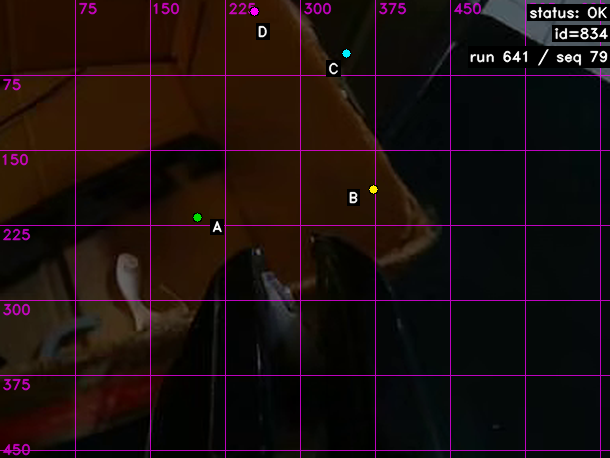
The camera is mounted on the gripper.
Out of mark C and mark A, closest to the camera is mark A.
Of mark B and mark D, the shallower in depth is mark B.
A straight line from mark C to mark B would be 29.9cm long.
